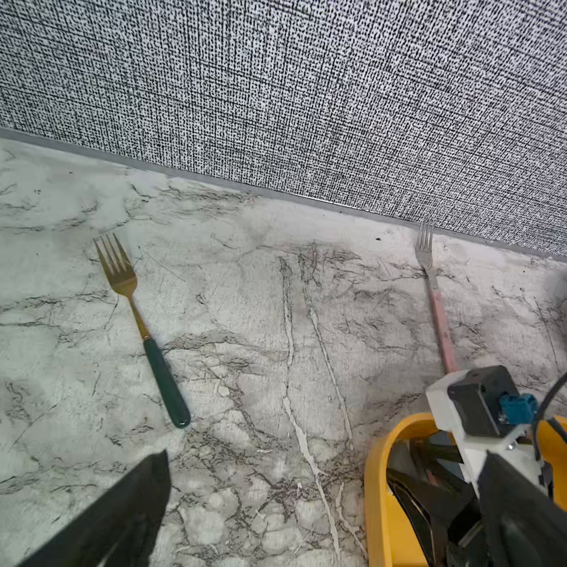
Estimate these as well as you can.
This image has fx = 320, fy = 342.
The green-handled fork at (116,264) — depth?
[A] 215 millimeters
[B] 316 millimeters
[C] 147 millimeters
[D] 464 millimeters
B
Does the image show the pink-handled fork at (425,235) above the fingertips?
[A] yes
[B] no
A
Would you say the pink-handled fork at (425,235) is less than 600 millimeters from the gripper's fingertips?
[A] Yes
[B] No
A
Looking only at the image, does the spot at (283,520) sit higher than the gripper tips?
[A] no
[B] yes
A
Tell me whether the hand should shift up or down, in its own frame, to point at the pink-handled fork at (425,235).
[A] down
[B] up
A
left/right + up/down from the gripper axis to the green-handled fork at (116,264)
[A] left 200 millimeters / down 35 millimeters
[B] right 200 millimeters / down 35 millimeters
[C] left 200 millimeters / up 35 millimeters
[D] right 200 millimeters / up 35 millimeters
A
